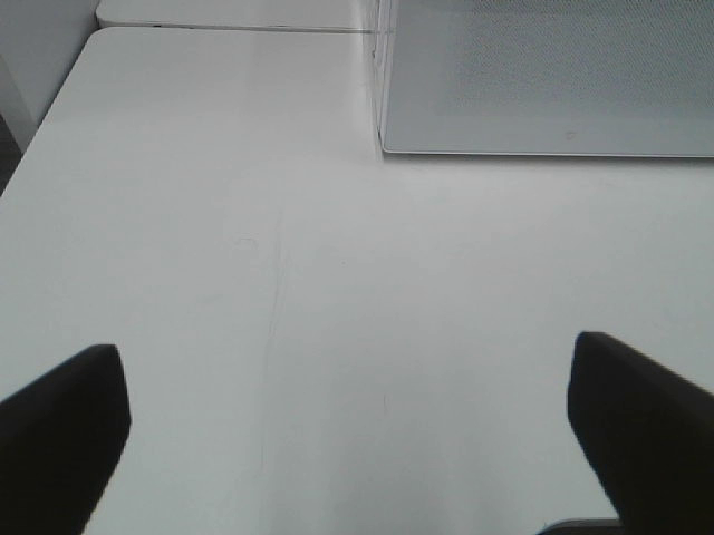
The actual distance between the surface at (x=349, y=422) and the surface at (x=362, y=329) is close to 72 millimetres.
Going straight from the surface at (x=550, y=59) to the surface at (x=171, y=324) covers 364 millimetres.
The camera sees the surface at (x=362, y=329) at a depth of 410 millimetres.
